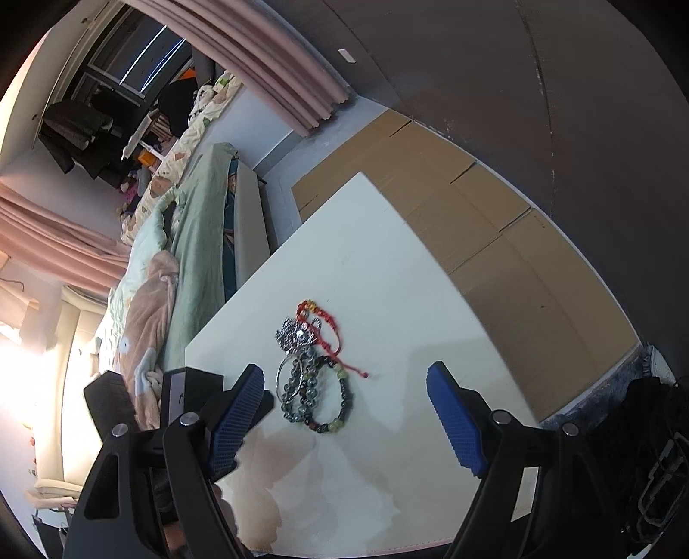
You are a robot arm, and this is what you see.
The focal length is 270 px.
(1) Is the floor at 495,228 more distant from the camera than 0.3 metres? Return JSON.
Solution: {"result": true}
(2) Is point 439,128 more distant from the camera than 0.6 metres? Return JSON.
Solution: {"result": true}
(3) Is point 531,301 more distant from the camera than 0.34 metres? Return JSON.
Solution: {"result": true}
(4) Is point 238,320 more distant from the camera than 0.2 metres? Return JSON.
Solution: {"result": true}
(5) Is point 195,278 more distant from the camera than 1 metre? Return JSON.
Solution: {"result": false}
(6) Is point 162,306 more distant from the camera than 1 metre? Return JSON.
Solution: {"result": false}
